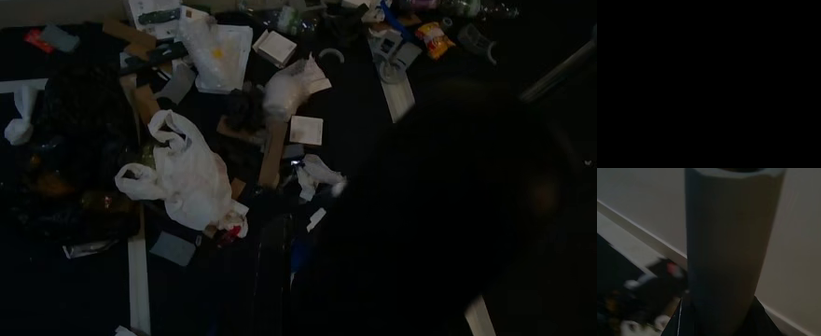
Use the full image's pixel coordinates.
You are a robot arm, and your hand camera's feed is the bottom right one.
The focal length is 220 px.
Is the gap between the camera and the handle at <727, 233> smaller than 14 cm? Yes
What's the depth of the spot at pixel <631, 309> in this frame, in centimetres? 77.7 cm
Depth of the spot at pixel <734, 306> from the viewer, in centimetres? 7.0 cm
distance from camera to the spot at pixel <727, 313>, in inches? 2.8 in
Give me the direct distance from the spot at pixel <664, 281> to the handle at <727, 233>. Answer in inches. 33.5 in
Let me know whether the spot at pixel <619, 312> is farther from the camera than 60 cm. Yes
